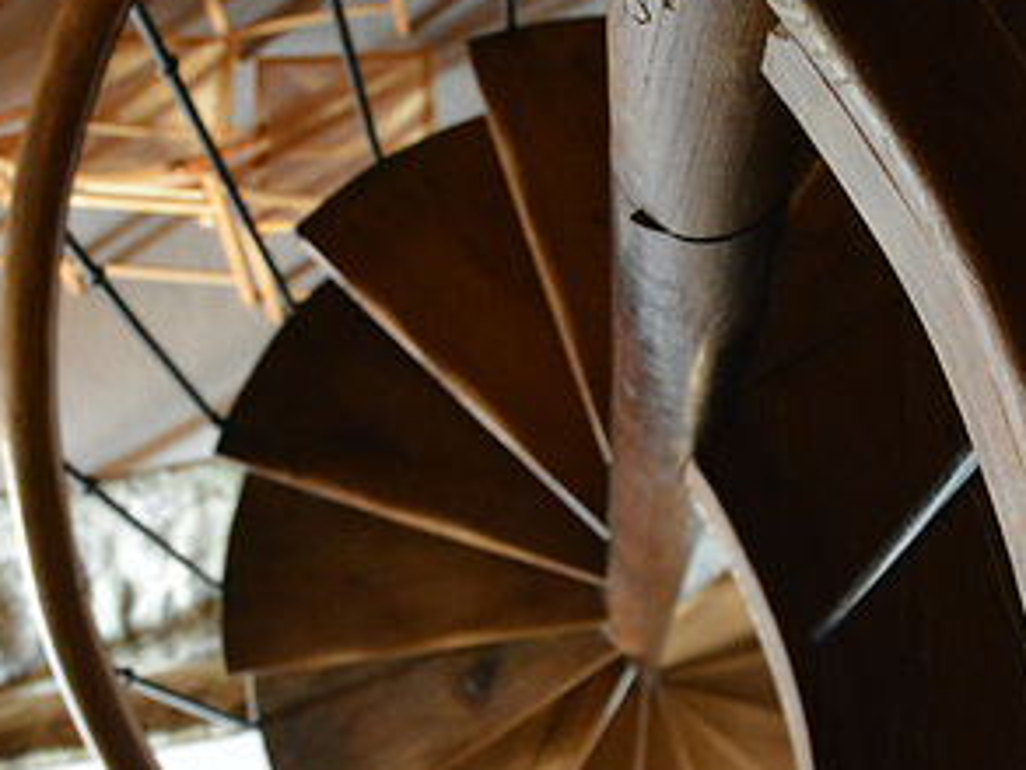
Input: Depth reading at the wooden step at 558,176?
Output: 2.65 m
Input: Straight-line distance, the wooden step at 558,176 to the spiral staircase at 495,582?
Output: 0.74 m
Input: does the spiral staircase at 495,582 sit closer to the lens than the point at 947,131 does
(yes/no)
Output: no
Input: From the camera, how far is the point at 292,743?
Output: 3.30 m
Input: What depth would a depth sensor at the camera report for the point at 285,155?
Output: 4.32 m
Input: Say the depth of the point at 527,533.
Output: 2.96 m
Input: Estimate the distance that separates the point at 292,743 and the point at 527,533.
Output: 0.63 m
